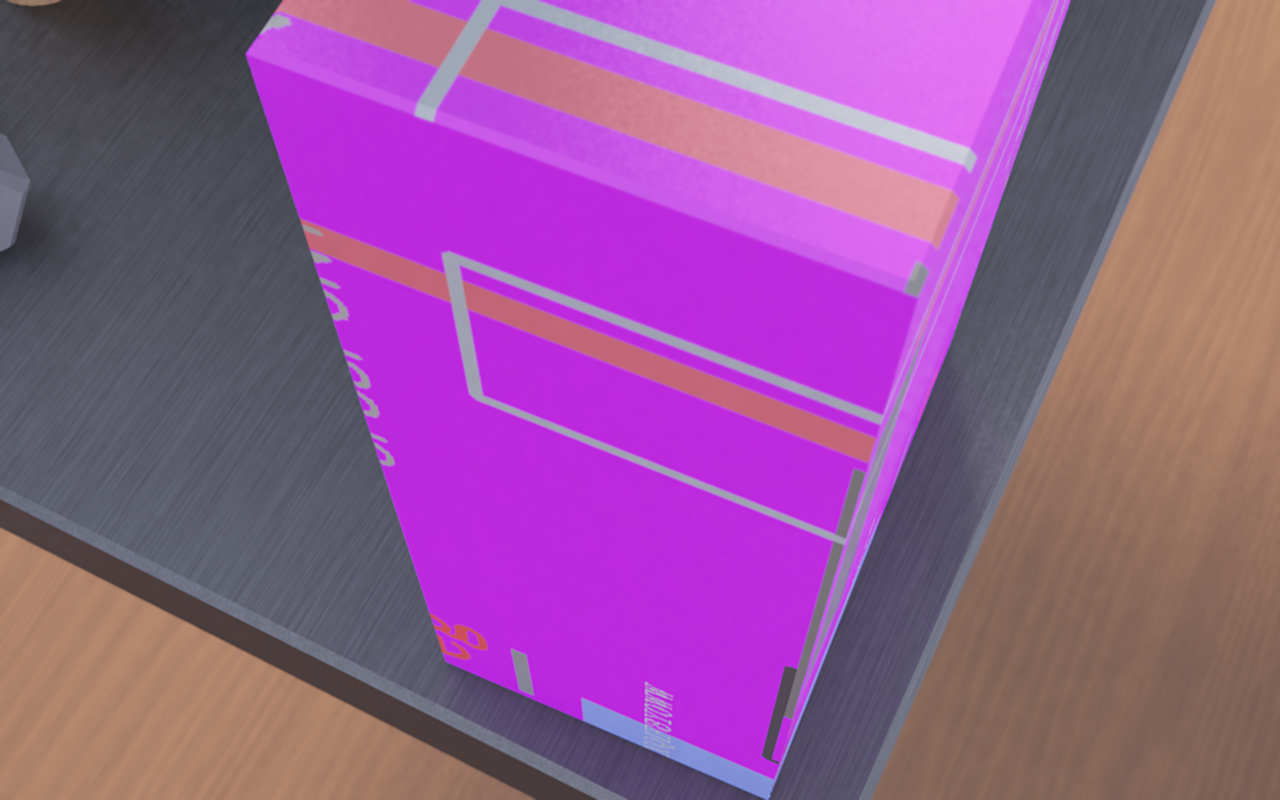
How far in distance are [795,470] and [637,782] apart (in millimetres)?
133

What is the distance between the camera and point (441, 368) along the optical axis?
185 millimetres

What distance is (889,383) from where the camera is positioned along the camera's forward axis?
146 millimetres

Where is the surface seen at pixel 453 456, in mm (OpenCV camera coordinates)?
(-24, 7, 207)

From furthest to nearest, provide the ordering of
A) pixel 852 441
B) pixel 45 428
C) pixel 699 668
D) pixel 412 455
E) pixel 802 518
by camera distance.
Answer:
pixel 45 428
pixel 699 668
pixel 412 455
pixel 802 518
pixel 852 441

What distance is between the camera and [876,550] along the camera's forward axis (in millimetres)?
307

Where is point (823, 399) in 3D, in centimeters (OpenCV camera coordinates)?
(1.8, 0.0, 15.4)

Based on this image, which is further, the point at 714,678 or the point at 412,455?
the point at 714,678

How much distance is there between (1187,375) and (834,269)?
1301mm

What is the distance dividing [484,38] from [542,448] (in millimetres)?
62

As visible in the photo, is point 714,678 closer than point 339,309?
No

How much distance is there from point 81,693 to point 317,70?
46.56 inches

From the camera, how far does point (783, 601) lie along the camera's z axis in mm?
202

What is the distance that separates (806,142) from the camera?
0.139m

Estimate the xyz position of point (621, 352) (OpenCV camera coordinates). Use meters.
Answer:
(-0.002, -0.005, 0.163)

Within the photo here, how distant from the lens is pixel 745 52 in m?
0.144

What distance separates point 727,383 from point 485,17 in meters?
0.042

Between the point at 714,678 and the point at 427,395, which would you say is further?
the point at 714,678

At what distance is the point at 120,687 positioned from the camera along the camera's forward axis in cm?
123.0

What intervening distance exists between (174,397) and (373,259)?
16.7 cm

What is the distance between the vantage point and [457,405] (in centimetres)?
19.2

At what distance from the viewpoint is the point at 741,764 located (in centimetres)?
27.2

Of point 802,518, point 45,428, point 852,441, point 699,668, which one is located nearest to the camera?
point 852,441
